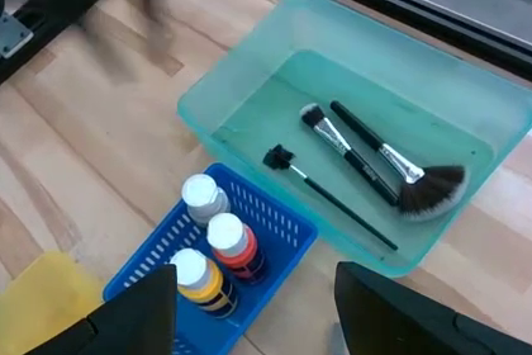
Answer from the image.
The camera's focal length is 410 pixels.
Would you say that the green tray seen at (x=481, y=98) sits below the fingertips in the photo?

No.

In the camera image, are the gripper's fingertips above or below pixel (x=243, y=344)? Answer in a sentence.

In the camera image, the gripper's fingertips are above pixel (x=243, y=344).

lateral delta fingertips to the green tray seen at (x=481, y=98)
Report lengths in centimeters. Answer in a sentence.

The side offset from the fingertips to the green tray works out to 20.8 centimeters right.

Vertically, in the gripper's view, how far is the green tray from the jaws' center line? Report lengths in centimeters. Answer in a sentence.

Measured in the wrist cam image, the green tray's vertical distance from the end effector's aim line is 2.8 centimeters up.

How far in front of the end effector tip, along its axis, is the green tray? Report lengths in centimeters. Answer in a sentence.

For the fingertips to be even with the green tray, the arm must advance 26.6 centimeters.

